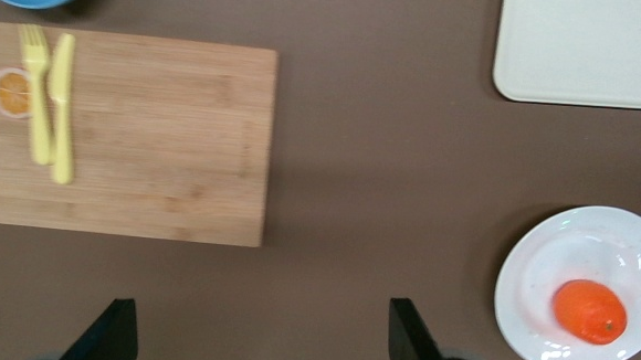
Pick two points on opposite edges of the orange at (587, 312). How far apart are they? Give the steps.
Physical size ≈ 7.0 cm
Edges: (569, 332), (610, 290)
Size in pixels = √((610 − 569)² + (332 − 290)²) = 59 px
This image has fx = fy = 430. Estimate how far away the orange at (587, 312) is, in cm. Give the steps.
Depth = focal length × physical size / size in pixels = 430 × 7.0 / 59 = 51.0 cm
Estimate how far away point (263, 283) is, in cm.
54.7
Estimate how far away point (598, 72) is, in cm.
50.6
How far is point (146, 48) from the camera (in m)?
0.483
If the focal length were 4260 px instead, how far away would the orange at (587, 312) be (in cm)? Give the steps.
Depth = focal length × physical size / size in pixels = 4260 × 7.0 / 59 = 505.4 cm
